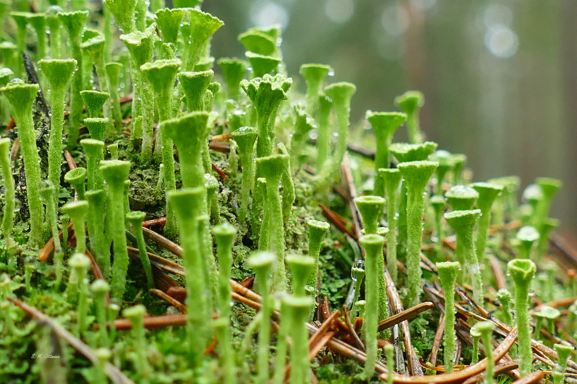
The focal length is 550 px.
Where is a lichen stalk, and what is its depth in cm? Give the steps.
Pixel: (164, 103)
Endpoints: (161, 60), (171, 236)
Size in the image = √((171 − 161)² + (236 − 60)²) = 176 px
Actual size ≈ 1.6 cm
Distance = focal length × actual size / size in the image = 550 × 1.6 / 176 = 5.0 cm
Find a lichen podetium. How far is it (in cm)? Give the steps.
Pixel: (415, 220)
Endpoints: (412, 305), (417, 161)
Size in the image = √((417 − 412)² + (305 − 161)²) = 144 px
Actual size ≈ 1.5 cm
Distance = focal length × actual size / size in the image = 550 × 1.5 / 144 = 5.7 cm
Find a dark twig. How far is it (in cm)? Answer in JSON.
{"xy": [437, 340], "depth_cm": 5.5}
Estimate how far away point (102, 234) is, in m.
0.047
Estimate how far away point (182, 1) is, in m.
0.064
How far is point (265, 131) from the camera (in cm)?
5.4
